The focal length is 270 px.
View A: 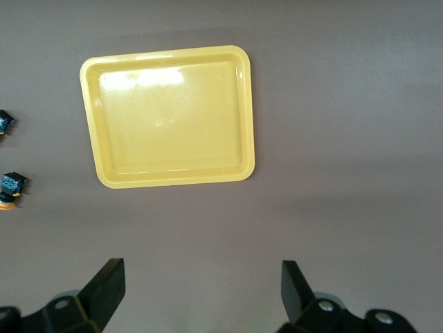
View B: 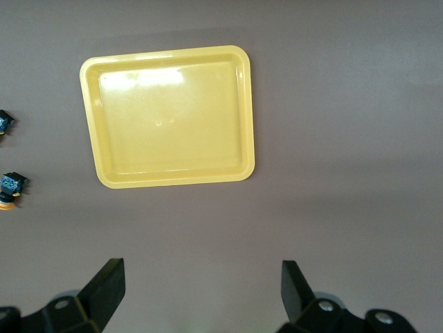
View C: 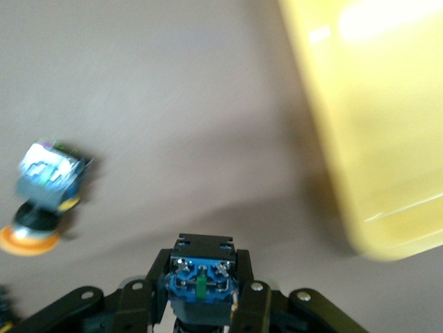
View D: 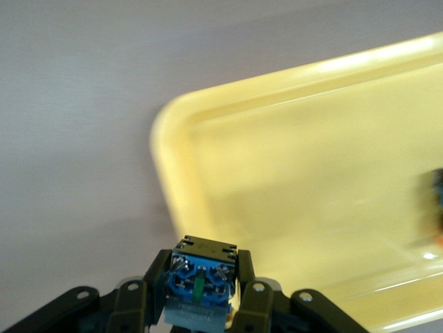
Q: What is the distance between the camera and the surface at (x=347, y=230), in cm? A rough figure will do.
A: 26
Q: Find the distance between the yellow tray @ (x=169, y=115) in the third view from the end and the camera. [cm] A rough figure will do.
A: 56
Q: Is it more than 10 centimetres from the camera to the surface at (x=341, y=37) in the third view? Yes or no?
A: Yes.
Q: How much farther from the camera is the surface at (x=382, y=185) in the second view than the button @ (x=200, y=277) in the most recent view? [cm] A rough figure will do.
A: 44
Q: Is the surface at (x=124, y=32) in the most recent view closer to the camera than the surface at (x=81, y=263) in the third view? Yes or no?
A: Yes.
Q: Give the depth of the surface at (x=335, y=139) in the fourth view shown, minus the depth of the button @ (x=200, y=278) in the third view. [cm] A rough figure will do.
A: 11
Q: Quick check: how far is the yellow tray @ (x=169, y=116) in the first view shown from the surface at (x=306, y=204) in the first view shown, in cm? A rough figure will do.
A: 35
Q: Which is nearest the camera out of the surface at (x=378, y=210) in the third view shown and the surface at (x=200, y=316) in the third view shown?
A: surface at (x=200, y=316) in the third view shown
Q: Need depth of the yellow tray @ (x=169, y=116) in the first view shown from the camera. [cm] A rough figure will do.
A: 56
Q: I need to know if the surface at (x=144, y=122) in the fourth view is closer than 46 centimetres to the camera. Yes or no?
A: Yes.
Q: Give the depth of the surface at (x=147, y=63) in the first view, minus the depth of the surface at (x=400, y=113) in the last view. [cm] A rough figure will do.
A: 30
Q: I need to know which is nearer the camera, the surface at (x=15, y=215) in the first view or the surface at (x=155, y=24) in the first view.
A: surface at (x=155, y=24) in the first view
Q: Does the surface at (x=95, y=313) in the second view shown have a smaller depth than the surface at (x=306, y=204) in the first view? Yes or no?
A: Yes.
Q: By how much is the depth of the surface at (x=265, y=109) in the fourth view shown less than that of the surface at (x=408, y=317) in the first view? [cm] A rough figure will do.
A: 42
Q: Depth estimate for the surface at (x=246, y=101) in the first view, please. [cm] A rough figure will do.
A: 53
